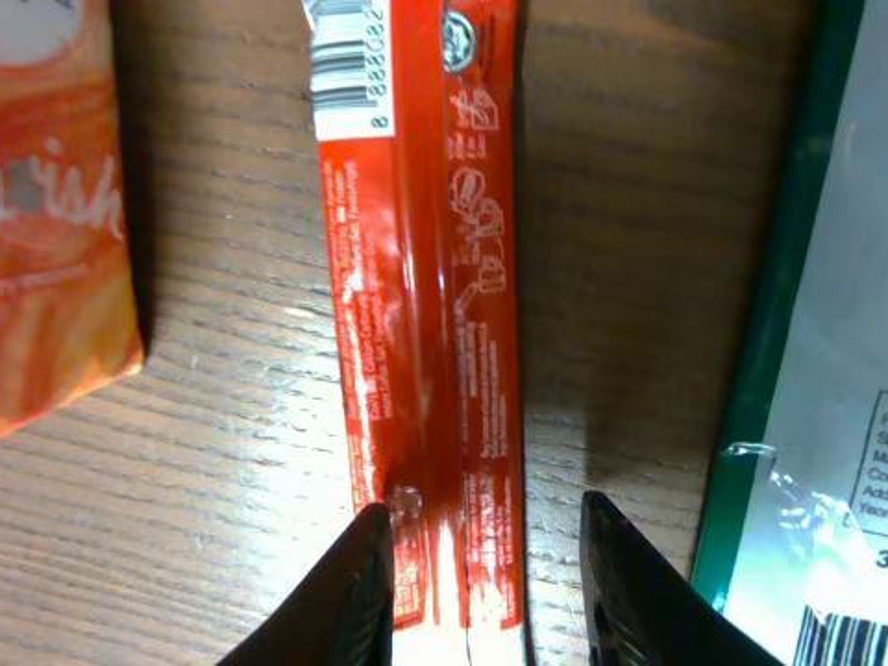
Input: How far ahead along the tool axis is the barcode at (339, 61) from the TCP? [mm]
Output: 17 millimeters
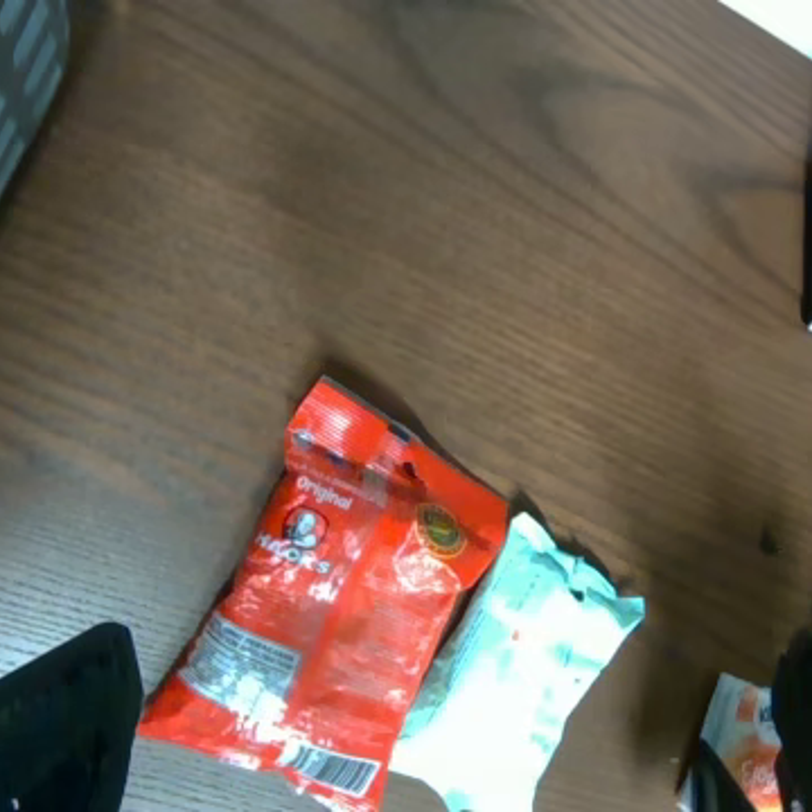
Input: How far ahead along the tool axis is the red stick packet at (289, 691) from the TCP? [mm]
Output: 145 millimeters
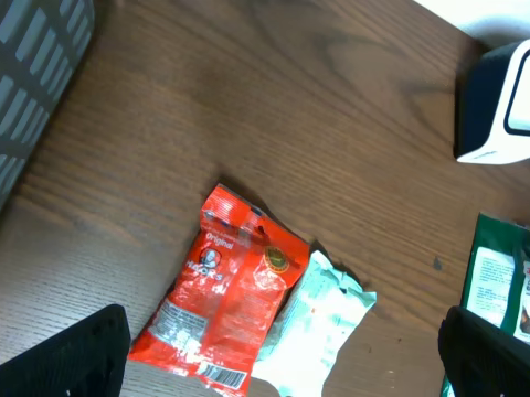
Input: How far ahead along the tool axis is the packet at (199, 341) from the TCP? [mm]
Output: 143 millimeters
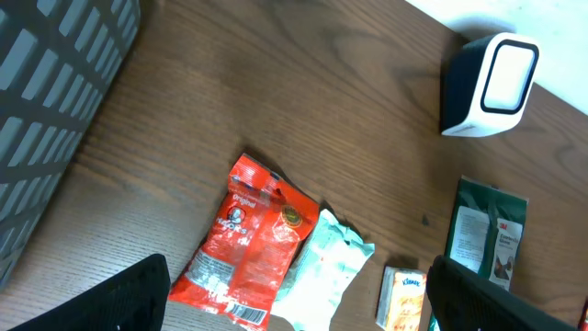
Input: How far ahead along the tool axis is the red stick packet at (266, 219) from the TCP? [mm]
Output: 182 millimeters
